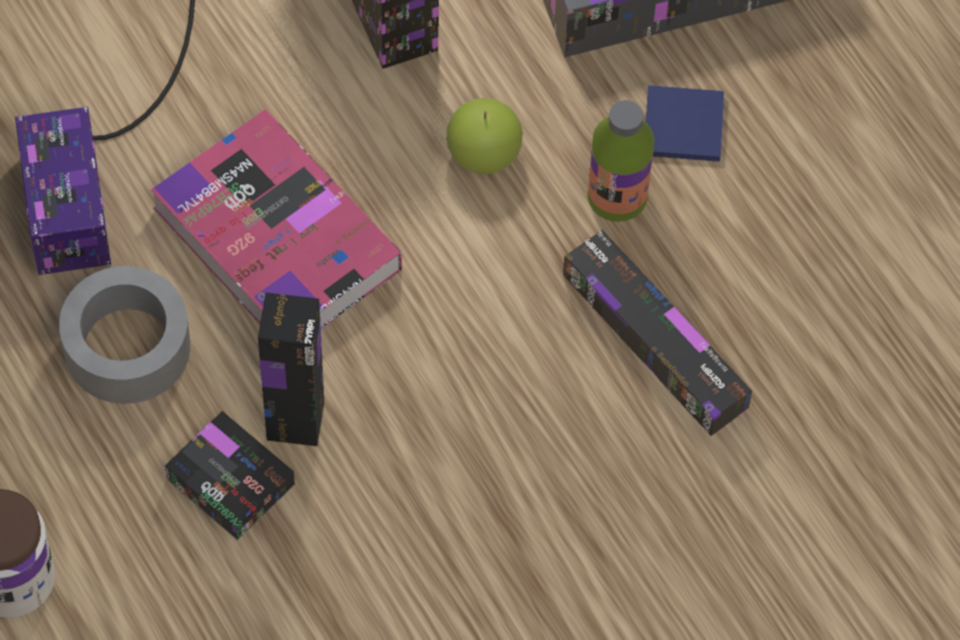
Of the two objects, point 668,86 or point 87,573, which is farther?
point 668,86

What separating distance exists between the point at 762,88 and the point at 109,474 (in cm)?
71.1

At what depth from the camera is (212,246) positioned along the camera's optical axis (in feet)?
10.111

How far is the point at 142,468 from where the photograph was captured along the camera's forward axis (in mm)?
3017

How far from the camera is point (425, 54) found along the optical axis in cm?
321.6

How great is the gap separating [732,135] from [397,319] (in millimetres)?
364

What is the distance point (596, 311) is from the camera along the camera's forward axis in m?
3.095

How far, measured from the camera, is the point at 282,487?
9.811 ft

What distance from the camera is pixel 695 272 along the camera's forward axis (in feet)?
10.225

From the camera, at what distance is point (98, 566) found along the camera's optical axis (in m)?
2.973

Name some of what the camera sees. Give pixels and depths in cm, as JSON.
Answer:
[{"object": "box", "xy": [62, 190], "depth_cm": 306.1}, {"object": "tile", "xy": [685, 122], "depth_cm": 317.8}]

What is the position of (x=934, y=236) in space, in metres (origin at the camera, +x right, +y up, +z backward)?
(0.414, 0.076, -3.138)

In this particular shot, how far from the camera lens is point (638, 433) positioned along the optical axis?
9.977 feet

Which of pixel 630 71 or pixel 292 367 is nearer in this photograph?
pixel 292 367

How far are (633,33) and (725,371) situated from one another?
1.224 ft

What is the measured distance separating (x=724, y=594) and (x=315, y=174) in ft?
1.757

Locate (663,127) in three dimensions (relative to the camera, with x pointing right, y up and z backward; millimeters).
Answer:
(169, 177, -3176)
